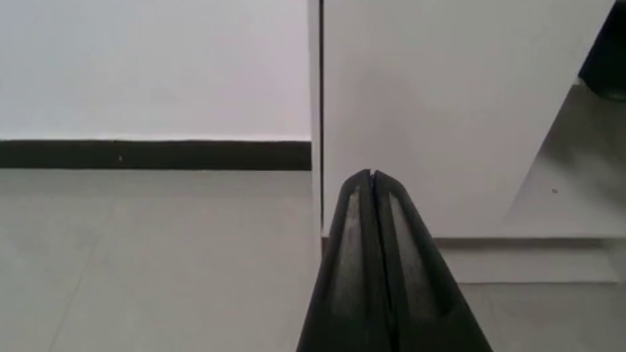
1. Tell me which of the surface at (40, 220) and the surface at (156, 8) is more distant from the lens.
the surface at (40, 220)
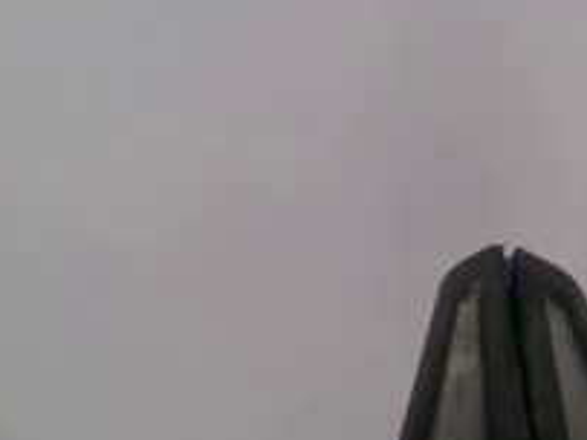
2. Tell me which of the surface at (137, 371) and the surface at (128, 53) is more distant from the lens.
the surface at (137, 371)
